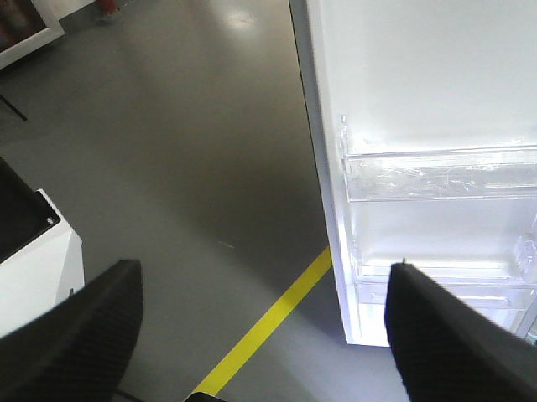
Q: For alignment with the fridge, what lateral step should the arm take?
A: Roughly 0.181 meters to the right for the fridge.
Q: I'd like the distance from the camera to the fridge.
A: Approximately 0.491 meters.
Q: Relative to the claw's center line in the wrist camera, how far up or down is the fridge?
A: Nudge it 0.008 meters up.
